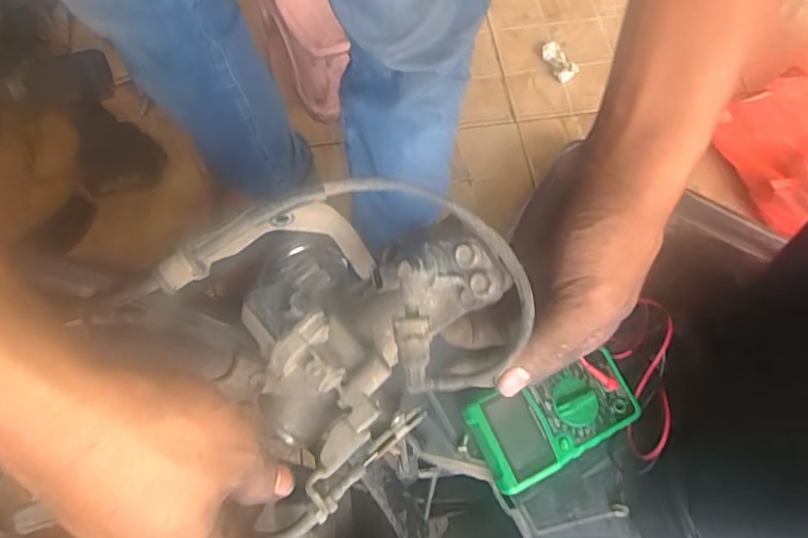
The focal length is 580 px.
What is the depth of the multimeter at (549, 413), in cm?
48.0
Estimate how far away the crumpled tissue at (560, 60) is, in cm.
101.3
